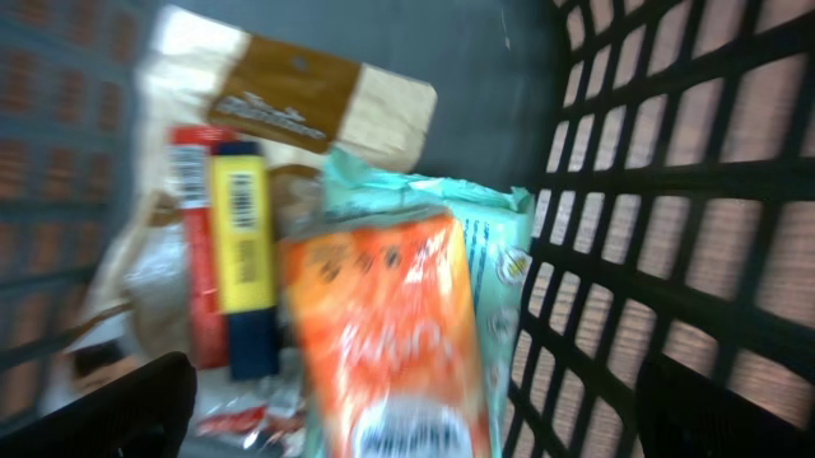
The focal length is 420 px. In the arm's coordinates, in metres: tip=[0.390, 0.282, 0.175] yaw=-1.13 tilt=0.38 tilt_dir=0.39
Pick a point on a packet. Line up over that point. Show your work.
Packet: pixel (377, 279)
Where the gripper would land: (403, 344)
Offset right in the picture ~ -0.007 m
Offset up in the picture ~ 0.019 m
Picture right, in the arm's axes = (cos(yaw), sin(yaw)) = (cos(-1.13), sin(-1.13)) = (0.427, -0.904)
Picture up, in the arm's axes = (-sin(yaw), cos(yaw)) = (0.904, 0.427)
Move = offset right * picture right + offset up * picture up = -0.007 * (0.427, -0.904) + 0.019 * (0.904, 0.427) = (0.014, 0.014) m
Goal = tip + move = (0.390, 0.282) + (0.014, 0.014) = (0.404, 0.296) m
Distance to move = sqrt(0.014**2 + 0.014**2) = 0.01980 m
Lined up before the move (within 0.02 m)? 0.01980 < 0.02, so yes
